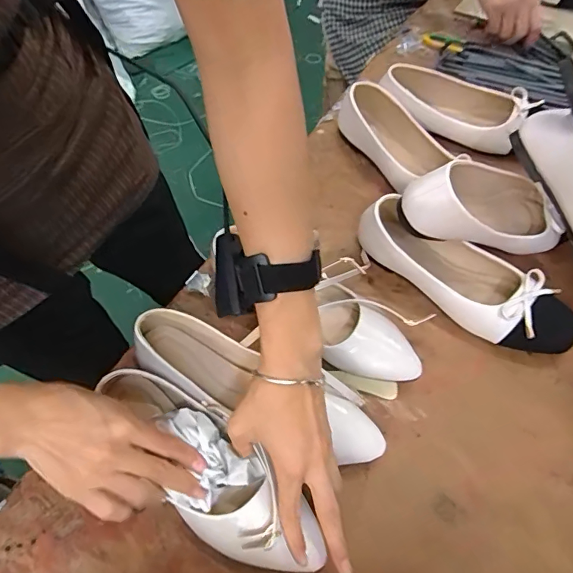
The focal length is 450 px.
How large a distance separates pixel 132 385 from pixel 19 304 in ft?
0.590

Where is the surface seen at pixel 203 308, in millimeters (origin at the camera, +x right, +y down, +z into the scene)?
(-96, 26, 526)

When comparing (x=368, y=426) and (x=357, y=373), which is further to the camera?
(x=357, y=373)

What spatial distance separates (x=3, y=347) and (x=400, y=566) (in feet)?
1.592

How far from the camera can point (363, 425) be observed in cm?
42.2

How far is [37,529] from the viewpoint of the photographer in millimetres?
405

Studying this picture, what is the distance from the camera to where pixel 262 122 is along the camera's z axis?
0.295 meters

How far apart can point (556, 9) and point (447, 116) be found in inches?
13.38

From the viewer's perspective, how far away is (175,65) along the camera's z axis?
1959 millimetres

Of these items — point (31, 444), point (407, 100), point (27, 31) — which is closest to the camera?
point (31, 444)

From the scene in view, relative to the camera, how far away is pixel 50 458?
339 mm

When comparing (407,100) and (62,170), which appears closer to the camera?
(62,170)

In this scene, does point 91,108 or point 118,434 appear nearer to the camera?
point 118,434

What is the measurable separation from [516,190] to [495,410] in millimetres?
273

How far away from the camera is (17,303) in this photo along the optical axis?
20.20 inches

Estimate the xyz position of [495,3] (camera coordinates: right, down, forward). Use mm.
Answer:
(323, -436, 714)

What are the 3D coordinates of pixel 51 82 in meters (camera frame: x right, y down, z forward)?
(-0.211, -0.183, 0.419)

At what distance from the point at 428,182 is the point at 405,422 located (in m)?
0.242

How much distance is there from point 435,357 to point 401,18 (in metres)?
0.820

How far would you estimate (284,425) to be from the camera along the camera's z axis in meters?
0.343

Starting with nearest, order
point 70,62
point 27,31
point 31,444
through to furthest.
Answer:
point 31,444 < point 27,31 < point 70,62

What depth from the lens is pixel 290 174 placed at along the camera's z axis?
308 millimetres

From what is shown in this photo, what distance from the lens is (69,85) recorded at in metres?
0.439
